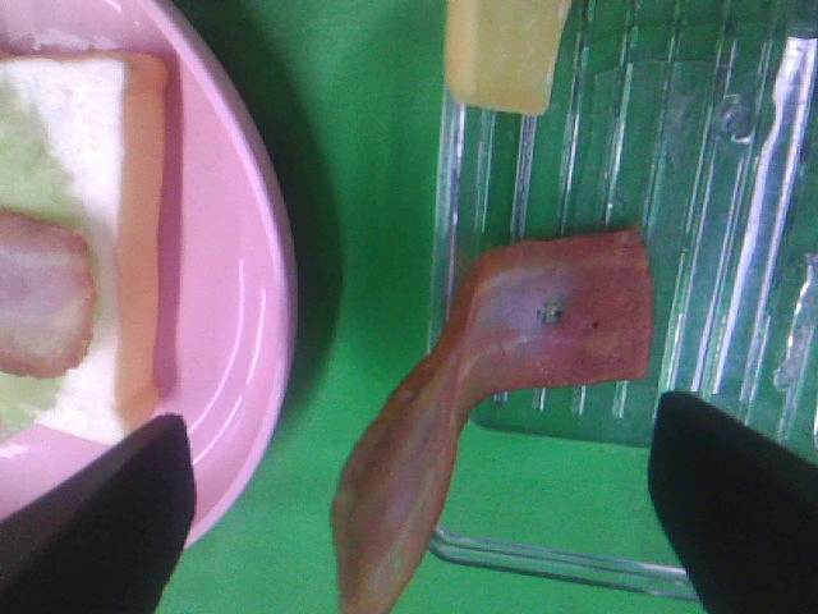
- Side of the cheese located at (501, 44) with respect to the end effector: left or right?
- right
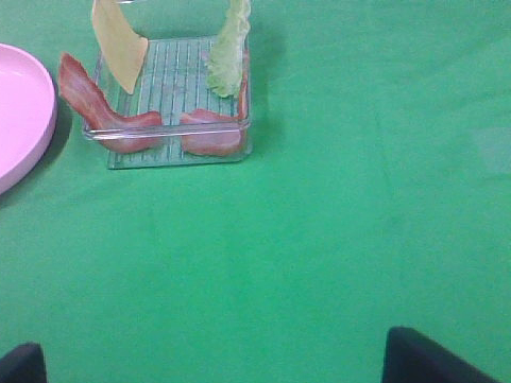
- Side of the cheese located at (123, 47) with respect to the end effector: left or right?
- left
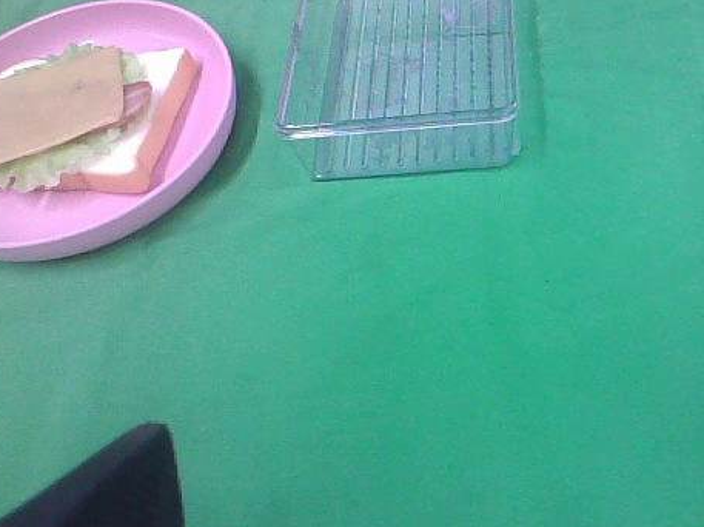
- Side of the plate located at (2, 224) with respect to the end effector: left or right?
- left
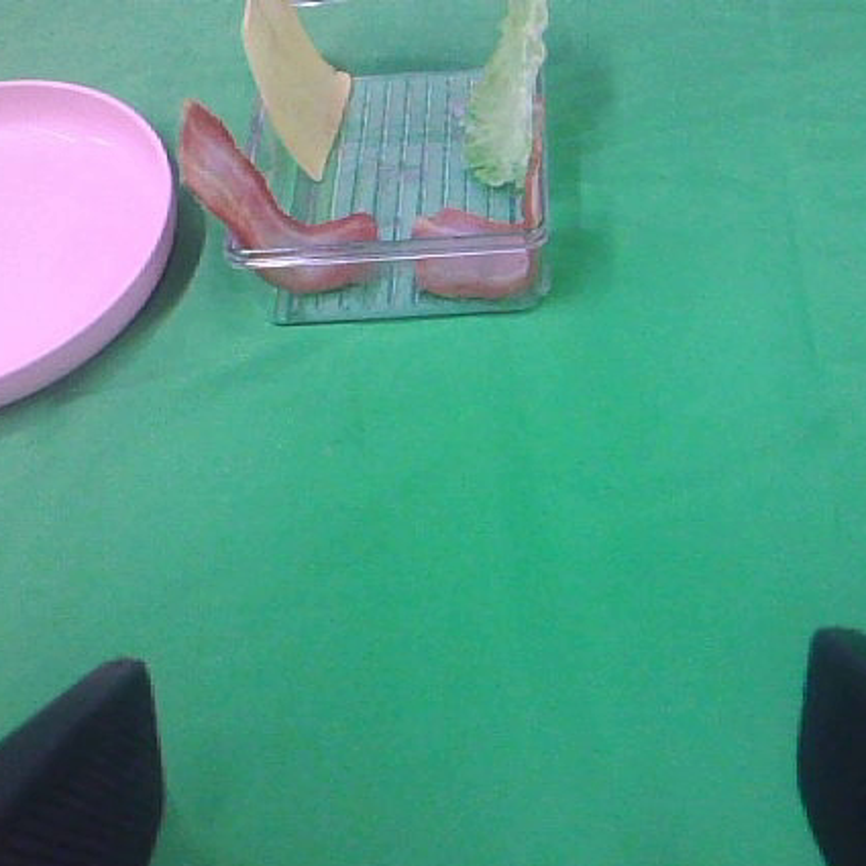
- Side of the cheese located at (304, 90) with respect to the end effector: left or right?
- left
